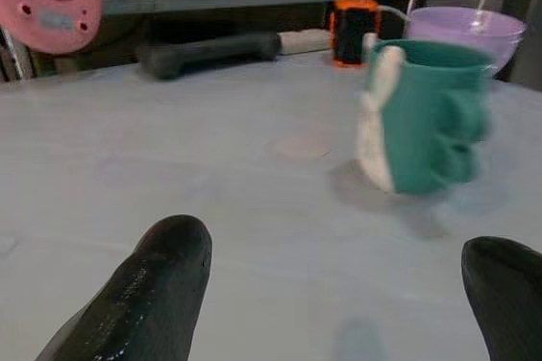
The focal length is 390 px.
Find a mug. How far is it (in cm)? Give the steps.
Location: (432, 116)
Endpoints: (360, 112), (488, 121)
Apparent size = √((488 - 360)² + (121 - 112)²) = 128 px
Physical size ≈ 8.2 cm
Distance = focal length × physical size / apparent size = 390 × 8.2 / 128 = 25.0 cm
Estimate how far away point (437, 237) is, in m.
0.246
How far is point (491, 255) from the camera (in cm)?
9.0
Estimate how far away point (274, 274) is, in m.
0.215
